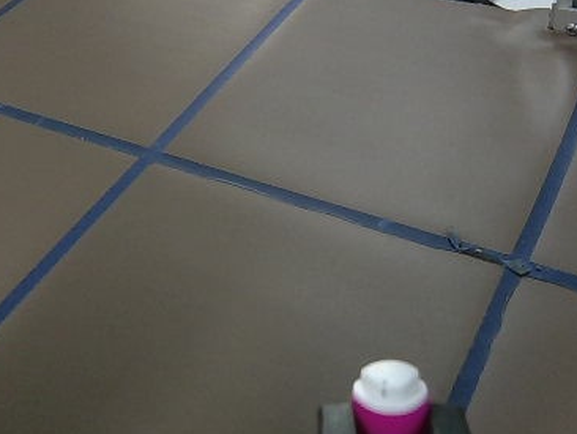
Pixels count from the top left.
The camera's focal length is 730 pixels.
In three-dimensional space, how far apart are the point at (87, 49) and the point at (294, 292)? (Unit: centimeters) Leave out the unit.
30.7
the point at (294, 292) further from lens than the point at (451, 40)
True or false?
false
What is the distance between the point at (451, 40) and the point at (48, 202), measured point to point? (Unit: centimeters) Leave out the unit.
30.7
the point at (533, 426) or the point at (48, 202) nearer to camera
point at (533, 426)
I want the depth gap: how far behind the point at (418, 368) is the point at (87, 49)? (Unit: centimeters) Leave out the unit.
23.6
